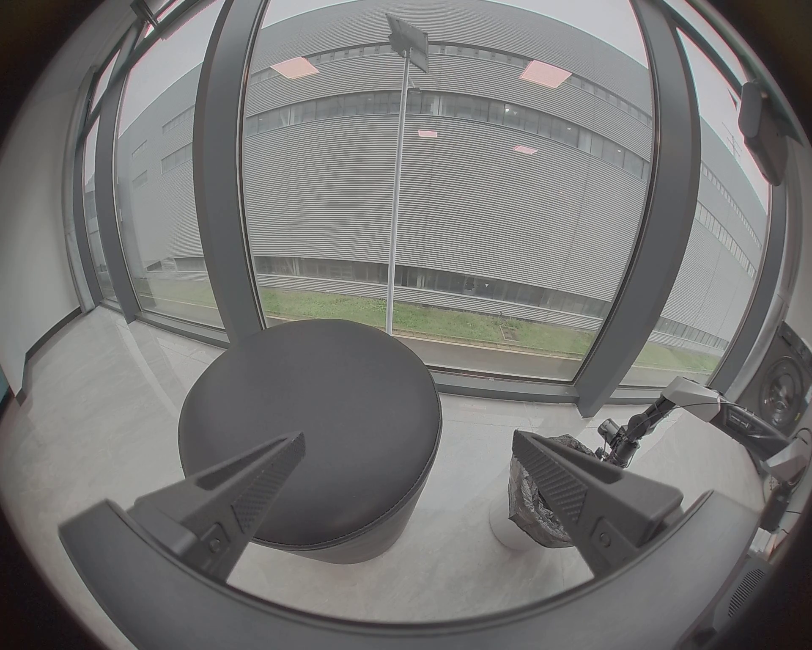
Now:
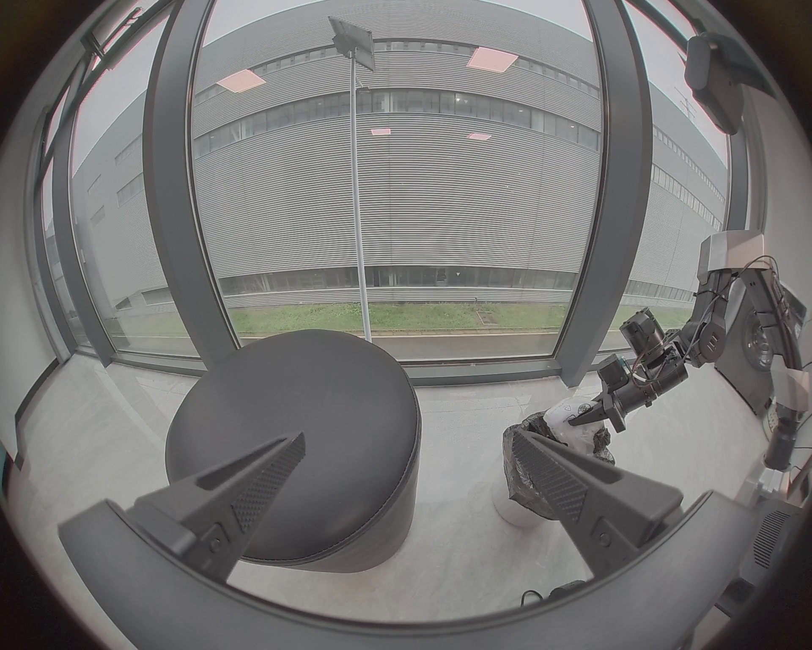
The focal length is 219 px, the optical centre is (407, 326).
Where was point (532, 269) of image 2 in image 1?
[561, 290]
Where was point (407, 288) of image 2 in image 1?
[434, 292]
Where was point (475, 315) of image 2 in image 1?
[499, 328]
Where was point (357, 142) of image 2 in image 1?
[403, 142]
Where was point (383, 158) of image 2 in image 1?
[428, 160]
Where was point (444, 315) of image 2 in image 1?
[468, 324]
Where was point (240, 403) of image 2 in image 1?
[261, 382]
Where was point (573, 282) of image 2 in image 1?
[602, 310]
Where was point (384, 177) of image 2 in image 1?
[427, 180]
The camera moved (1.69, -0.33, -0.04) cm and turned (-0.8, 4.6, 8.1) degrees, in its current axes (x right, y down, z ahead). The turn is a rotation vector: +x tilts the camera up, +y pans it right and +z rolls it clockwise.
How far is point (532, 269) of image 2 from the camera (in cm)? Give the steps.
Match in image 1: (561, 290)
Lens distortion: too large to triangulate
Depth by eye ≈ 68.2 cm
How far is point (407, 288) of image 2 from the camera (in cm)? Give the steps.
Match in image 1: (434, 292)
Lens distortion: small
Corrected for the turn = (434, 292) rotated by (0.8, -4.6, -8.1) degrees = (411, 287)
Shift in x = 411 - 407 = 4 px, too small to triangulate
Depth by eye ≈ 70.0 cm
